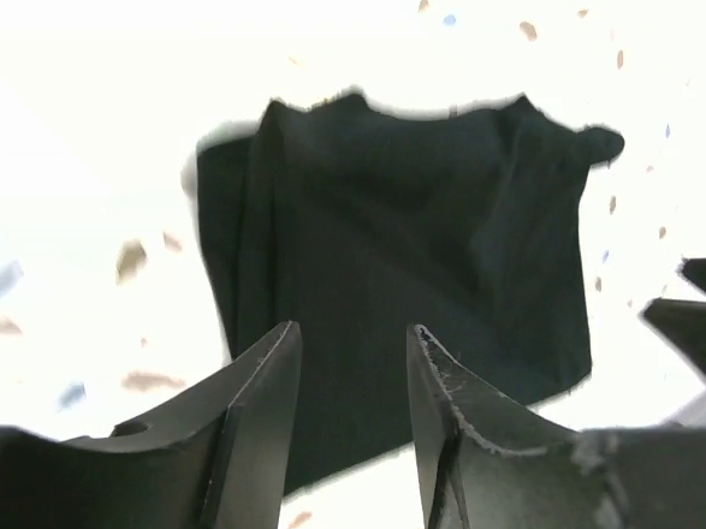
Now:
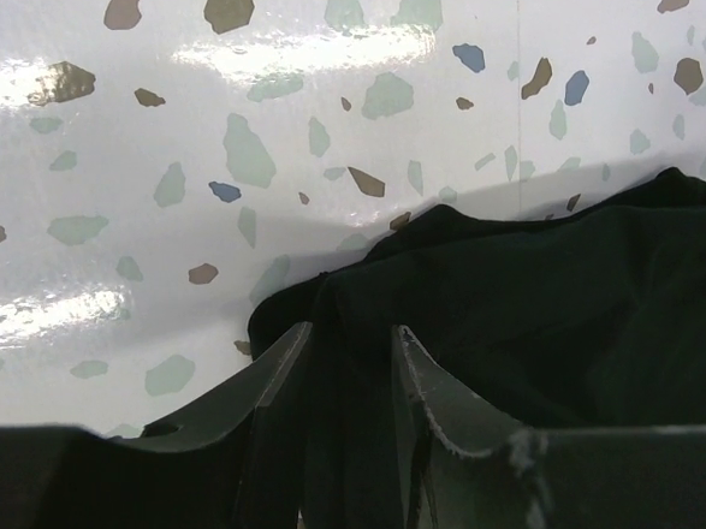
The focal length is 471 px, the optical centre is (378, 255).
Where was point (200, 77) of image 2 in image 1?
out of view
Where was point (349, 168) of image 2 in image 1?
[281, 48]
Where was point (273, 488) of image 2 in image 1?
on the gripper
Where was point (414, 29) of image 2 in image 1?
out of view
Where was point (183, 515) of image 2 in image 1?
on the gripper
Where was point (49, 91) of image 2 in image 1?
out of view
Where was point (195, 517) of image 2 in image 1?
on the gripper
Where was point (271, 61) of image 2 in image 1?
out of view
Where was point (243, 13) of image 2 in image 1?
out of view
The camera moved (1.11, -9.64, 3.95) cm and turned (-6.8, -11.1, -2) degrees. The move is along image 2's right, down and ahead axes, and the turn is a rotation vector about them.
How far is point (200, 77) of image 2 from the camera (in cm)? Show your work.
Match in image 1: out of view, so can't triangulate
Depth ~ 15.3 cm
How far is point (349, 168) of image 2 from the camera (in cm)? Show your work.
Match in image 1: (281, 48)
Lens distortion: small
Without the rotation = (281, 48) rotated by (6.8, 11.1, 2) degrees = (379, -20)
Parallax in y = -20 - 168 = -188 px
Pixels from centre = -20 - 255 = -275 px
Depth = (focal length * move down - pixels from centre * move ahead) / parallax = (471 * (-9.64) - (-275) * 3.95) / (-188) = (-4540.44 - (-1086.25)) / (-188) = -3454.19 / (-188) = 18.4 cm
